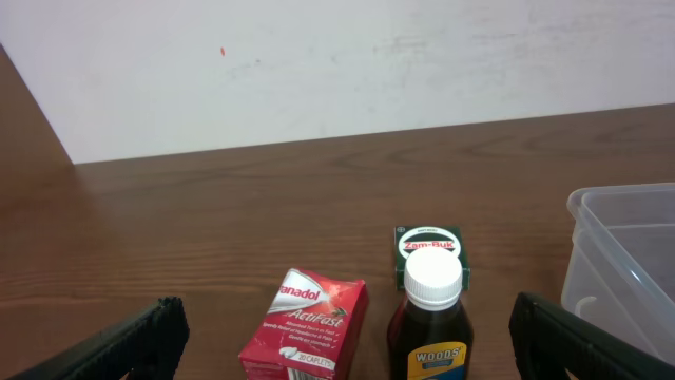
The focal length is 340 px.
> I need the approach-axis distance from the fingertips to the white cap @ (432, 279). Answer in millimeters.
Around 67 mm to go.
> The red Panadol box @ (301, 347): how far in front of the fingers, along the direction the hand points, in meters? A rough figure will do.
About 0.09 m, forward only.
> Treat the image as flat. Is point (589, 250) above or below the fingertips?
In the image, point (589, 250) is above the fingertips.
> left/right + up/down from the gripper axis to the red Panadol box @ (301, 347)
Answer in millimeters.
The in-plane displacement from the gripper axis to the red Panadol box @ (301, 347) amounts to 26 mm to the left and 128 mm down.
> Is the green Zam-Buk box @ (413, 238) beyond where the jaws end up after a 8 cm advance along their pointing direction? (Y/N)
Y
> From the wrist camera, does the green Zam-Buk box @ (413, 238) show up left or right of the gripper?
Right.
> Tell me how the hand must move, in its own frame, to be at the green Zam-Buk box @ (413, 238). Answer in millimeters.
Go 71 mm to the right, 112 mm down and 204 mm forward.
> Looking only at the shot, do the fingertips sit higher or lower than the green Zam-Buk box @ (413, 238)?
In the shot, the fingertips appear lower than the green Zam-Buk box @ (413, 238).
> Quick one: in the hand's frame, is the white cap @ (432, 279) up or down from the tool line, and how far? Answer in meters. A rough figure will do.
In the tool frame, the vertical correction needed to align with the white cap @ (432, 279) is 0.05 m down.
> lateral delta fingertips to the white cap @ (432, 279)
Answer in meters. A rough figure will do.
From here, 0.05 m to the right.
